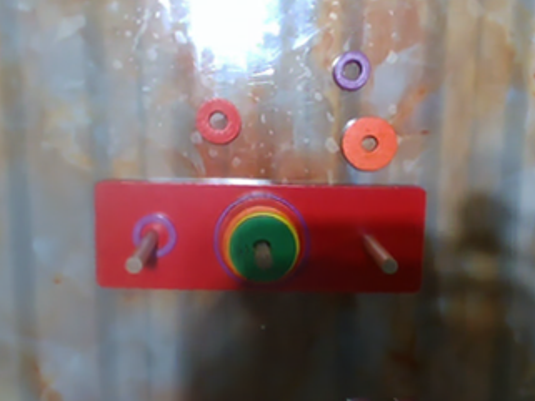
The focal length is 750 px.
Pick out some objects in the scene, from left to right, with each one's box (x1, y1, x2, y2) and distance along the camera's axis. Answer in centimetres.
1. red peg board: [95, 181, 427, 293]; 41.1 cm
2. red ring: [195, 98, 242, 145]; 40.5 cm
3. green ring: [228, 215, 298, 283]; 37.5 cm
4. orange ring: [342, 116, 398, 171]; 40.7 cm

